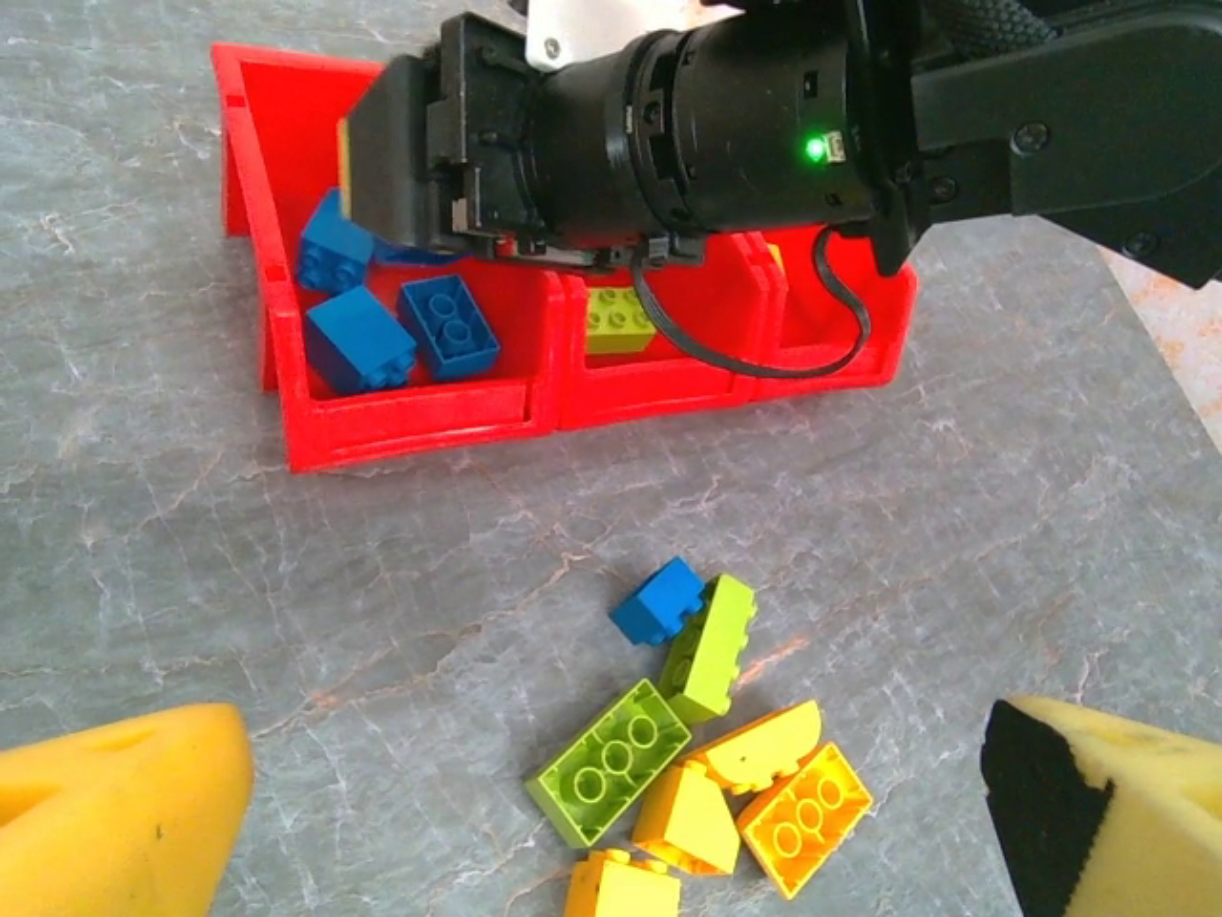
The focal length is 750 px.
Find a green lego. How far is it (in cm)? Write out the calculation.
Position in the image: (617, 323)
Edge pixels: (621, 289), (621, 352)
Size in the image = 352 - 289 = 63 px
Physical size: about 3.6 cm
Distance = focal length * physical size / size in the image = 750 * 3.6 / 63 = 42.9 cm
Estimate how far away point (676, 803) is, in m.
0.29
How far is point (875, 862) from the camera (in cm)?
34.7
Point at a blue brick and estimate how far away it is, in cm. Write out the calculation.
Position in the image: (358, 348)
Edge pixels: (323, 377), (391, 316)
Size in the image = sqrt((391 - 323)^2 + (377 - 316)^2) = 91 px
Physical size: about 4.1 cm
Distance = focal length * physical size / size in the image = 750 * 4.1 / 91 = 33.8 cm
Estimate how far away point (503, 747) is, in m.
0.30
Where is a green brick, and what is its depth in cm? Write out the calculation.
Position in the image: (596, 778)
Edge pixels: (551, 821), (673, 710)
Size in the image = sqrt((673 - 551)^2 + (821 - 710)^2) = 165 px
Physical size: about 6.7 cm
Distance = focal length * physical size / size in the image = 750 * 6.7 / 165 = 30.5 cm
